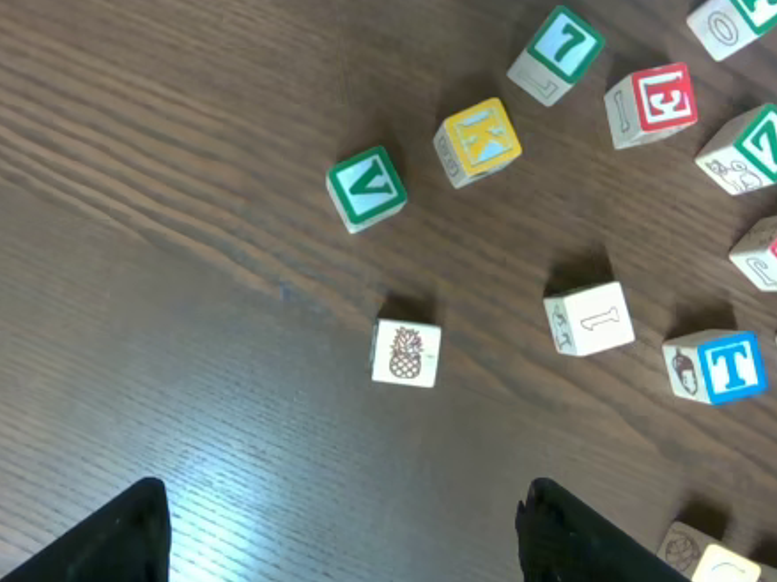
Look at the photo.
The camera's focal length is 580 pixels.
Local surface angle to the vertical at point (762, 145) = 88 degrees
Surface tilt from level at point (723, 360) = 0 degrees
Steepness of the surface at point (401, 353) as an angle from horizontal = 0 degrees
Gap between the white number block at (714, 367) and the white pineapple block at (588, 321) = 3 centimeters
